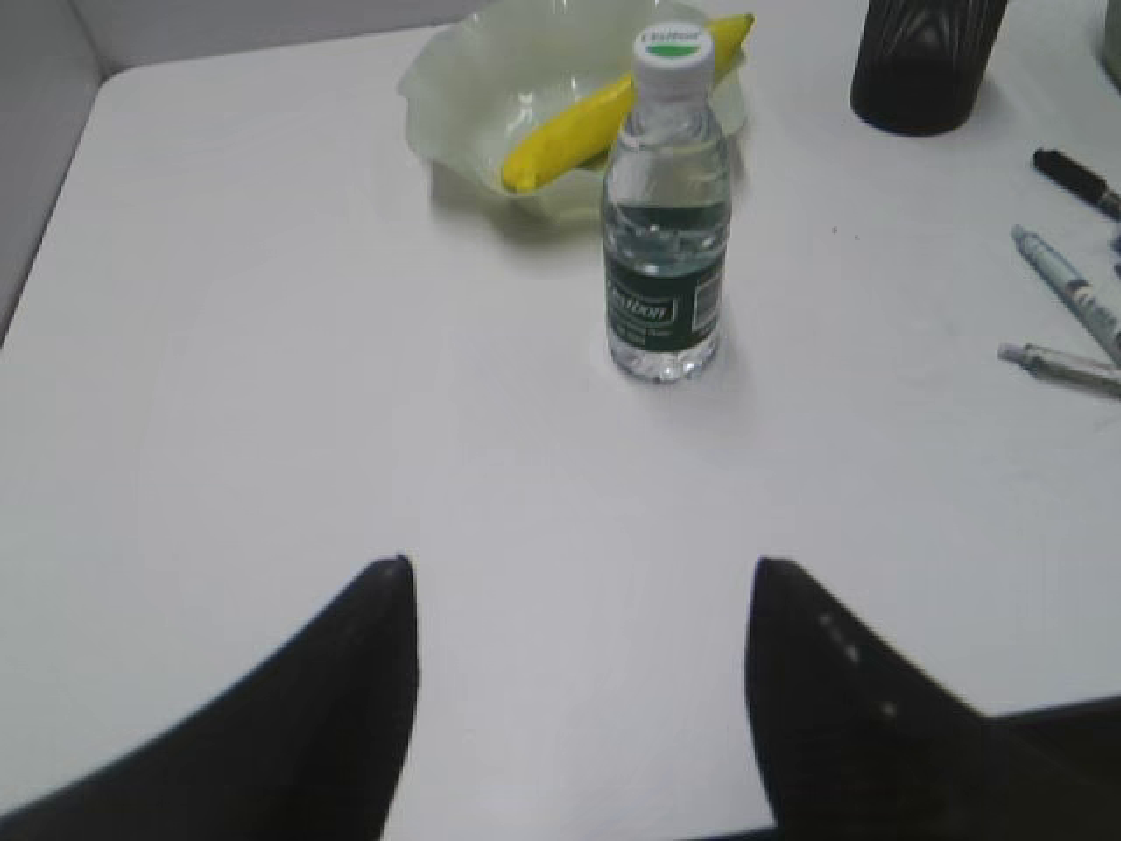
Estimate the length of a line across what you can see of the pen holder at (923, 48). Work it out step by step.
Actual size: about 7.4 cm
Edge pixels: (861, 48), (983, 73)
Apparent size = sqrt((983 - 861)^2 + (73 - 48)^2) = 125 px
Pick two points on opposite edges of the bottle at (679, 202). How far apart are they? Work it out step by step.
Actual size: about 5.3 cm
Edge pixels: (603, 202), (729, 202)
Apparent size = 729 - 603 = 126 px
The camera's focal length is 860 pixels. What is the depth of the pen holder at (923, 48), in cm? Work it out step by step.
Distance from the camera = focal length * actual size / apparent size = 860 * 7.4 / 125 = 50.9 cm
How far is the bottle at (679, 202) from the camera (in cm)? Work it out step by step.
Distance from the camera = focal length * actual size / apparent size = 860 * 5.3 / 126 = 36.2 cm
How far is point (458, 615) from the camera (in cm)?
37.2
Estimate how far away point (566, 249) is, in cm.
51.7
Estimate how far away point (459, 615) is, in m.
0.372
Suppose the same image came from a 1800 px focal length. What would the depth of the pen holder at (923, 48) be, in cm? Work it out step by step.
Distance from the camera = focal length * actual size / apparent size = 1800 * 7.4 / 125 = 106.6 cm
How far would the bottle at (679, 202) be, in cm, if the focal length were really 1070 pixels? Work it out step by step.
Distance from the camera = focal length * actual size / apparent size = 1070 * 5.3 / 126 = 45.0 cm
